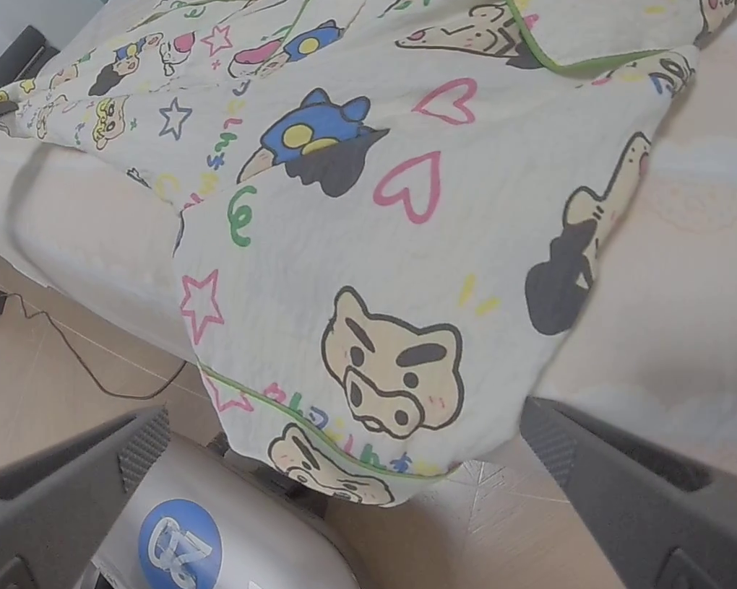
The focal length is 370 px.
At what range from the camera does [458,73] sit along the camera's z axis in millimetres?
113

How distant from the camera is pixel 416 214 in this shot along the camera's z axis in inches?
4.21

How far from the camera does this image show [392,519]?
475 millimetres

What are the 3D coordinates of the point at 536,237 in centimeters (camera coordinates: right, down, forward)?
(4.5, -1.4, 9.4)

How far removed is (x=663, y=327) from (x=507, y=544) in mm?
466

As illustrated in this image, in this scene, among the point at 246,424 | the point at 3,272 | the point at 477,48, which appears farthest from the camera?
the point at 3,272

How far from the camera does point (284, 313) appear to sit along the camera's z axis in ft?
0.406

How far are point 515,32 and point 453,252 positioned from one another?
86mm

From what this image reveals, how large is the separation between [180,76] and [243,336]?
207mm

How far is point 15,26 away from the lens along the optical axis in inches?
46.78

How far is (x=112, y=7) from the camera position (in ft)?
1.926

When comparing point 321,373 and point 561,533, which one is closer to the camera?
point 321,373

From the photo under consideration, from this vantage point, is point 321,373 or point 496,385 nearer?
point 496,385

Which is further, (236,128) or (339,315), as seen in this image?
(236,128)

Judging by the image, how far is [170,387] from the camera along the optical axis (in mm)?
703

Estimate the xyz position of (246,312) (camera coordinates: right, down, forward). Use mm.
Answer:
(-43, 7, 129)

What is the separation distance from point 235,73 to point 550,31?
16.8 cm

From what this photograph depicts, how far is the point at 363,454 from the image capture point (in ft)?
0.410

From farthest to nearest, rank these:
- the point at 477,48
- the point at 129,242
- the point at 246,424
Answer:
the point at 129,242 > the point at 246,424 > the point at 477,48

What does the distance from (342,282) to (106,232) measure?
0.173 meters

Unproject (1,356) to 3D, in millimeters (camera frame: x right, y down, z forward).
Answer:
(-1291, 288, 978)

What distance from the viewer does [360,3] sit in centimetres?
16.0

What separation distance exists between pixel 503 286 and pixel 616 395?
0.043m
